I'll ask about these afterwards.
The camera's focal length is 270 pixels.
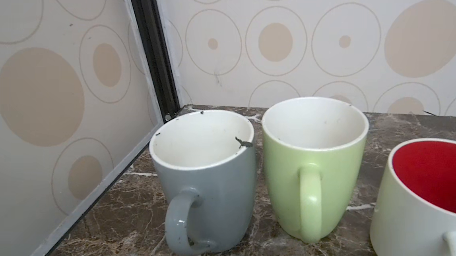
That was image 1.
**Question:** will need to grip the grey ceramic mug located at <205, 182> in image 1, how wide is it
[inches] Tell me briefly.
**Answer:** About 2.8 in, judging by the image.

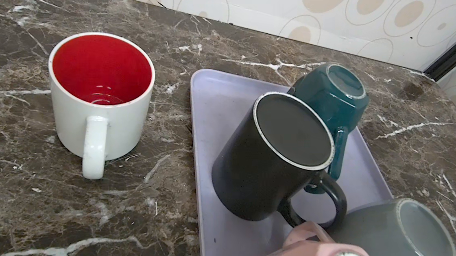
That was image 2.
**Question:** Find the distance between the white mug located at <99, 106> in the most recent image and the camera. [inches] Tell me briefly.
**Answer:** That's 8.1 in.

